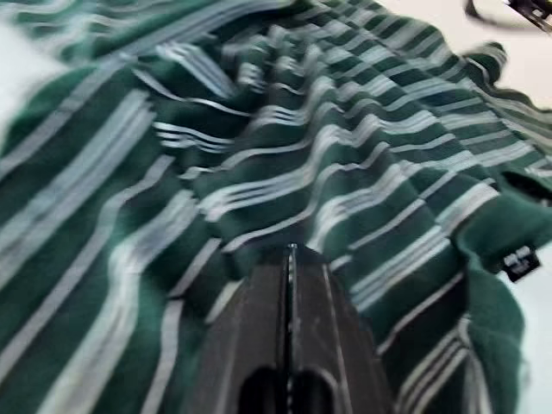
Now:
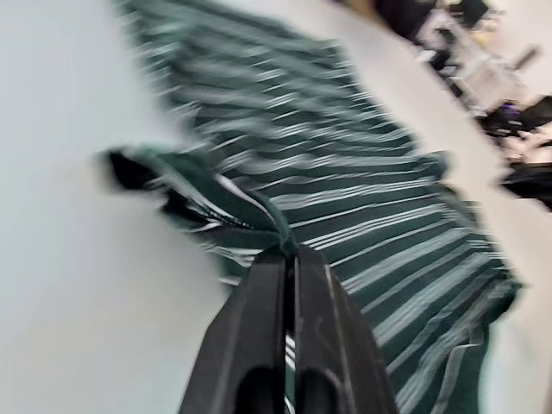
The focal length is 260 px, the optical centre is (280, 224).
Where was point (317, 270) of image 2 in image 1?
on the gripper
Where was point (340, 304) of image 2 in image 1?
on the gripper
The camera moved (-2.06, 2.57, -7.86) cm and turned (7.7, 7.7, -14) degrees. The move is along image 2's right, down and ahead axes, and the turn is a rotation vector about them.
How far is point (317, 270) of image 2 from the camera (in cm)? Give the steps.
In image 1: it moves with the camera, so can't triangulate
Depth by eye ≈ 7.3 cm
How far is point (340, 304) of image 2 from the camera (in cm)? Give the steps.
In image 1: it moves with the camera, so can't triangulate
Depth by eye ≈ 6.4 cm
